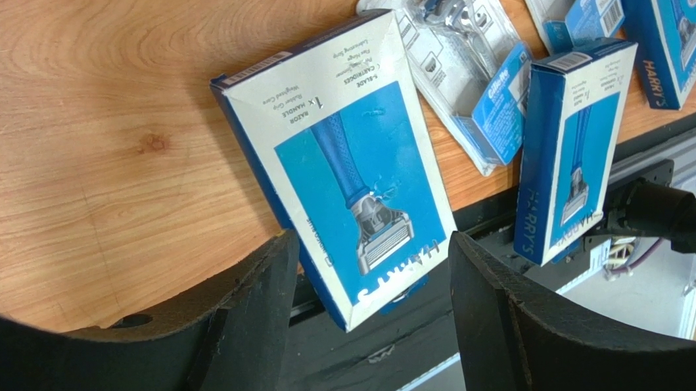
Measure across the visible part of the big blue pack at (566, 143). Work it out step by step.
Actual span ~ 20.0 cm
Edges: (541, 264), (587, 43)
Span in the image = sqrt((587 - 541)**2 + (264 - 43)**2) = 226 px
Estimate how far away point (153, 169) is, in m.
0.239
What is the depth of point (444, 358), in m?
0.420
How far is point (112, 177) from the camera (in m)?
0.229
